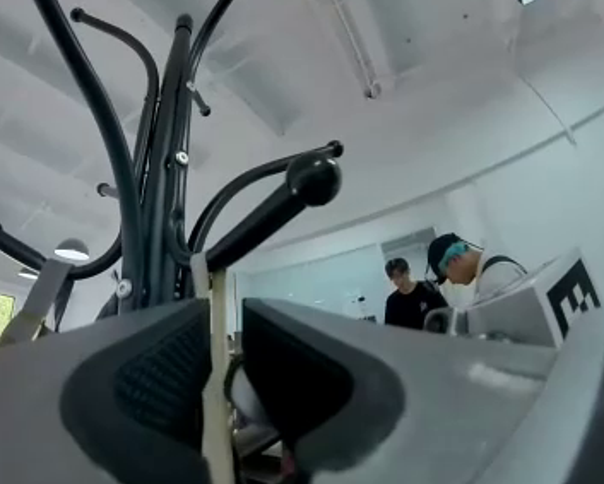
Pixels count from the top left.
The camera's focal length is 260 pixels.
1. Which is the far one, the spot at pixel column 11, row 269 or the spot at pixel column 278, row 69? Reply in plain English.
Between the spot at pixel column 11, row 269 and the spot at pixel column 278, row 69, the one lying at greater depth is the spot at pixel column 11, row 269.
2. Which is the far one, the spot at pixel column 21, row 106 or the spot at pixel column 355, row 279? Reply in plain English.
Between the spot at pixel column 21, row 106 and the spot at pixel column 355, row 279, the one lying at greater depth is the spot at pixel column 355, row 279.
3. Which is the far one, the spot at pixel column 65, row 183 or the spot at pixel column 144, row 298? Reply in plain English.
Between the spot at pixel column 65, row 183 and the spot at pixel column 144, row 298, the one lying at greater depth is the spot at pixel column 65, row 183.
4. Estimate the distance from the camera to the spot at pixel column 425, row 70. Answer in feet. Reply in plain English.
Along the camera's viewing axis, the spot at pixel column 425, row 70 is 8.1 feet out.
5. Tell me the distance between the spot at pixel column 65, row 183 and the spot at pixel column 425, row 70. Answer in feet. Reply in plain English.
Between the spot at pixel column 65, row 183 and the spot at pixel column 425, row 70, the distance is 16.4 feet.
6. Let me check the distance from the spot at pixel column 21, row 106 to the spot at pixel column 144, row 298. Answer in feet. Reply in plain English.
The real-world distance between the spot at pixel column 21, row 106 and the spot at pixel column 144, row 298 is approximately 11.8 feet.
